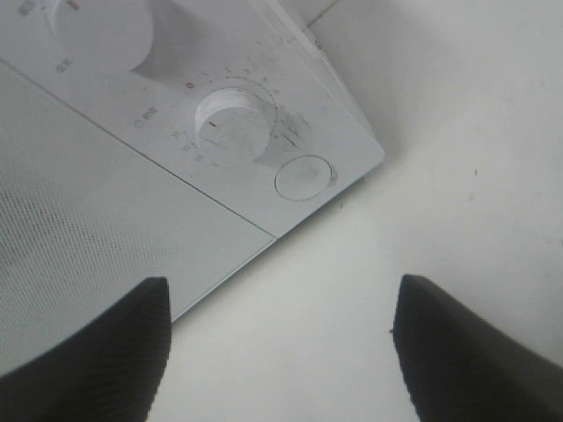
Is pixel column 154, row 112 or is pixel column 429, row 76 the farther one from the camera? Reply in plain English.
Pixel column 429, row 76 is deeper.
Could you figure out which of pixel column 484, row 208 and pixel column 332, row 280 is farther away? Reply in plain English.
The more distant is pixel column 332, row 280.
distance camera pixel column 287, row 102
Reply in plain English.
It's about 22.9cm away.
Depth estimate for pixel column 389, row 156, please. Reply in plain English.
Approximately 29.4cm.
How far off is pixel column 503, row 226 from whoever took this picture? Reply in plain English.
That's 22.1cm.
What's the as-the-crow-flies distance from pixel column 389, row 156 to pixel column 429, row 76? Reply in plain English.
Estimated: 6.6cm.
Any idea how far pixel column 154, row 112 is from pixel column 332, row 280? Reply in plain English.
Around 14.5cm.
